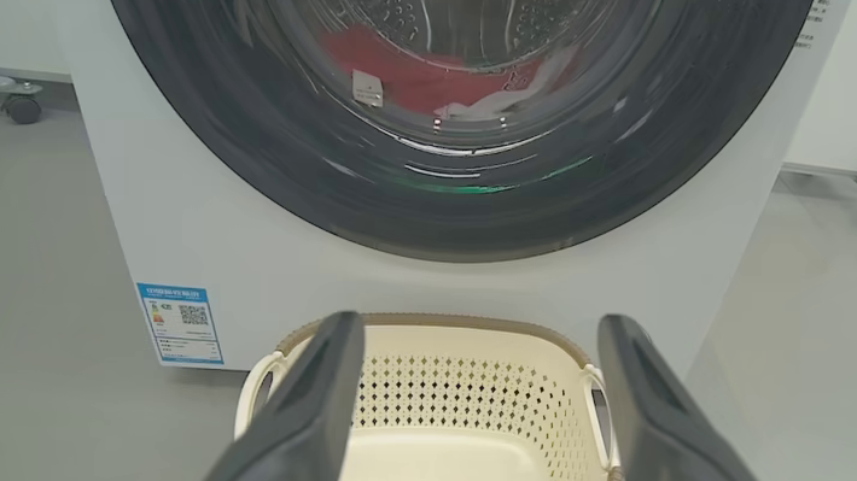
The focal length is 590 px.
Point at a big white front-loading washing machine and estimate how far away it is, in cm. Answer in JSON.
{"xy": [446, 29], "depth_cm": 43.1}
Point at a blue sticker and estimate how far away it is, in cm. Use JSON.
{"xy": [178, 309], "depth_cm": 51.5}
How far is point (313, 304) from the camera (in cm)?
51.4
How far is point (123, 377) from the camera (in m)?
0.563
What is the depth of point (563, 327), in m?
0.539
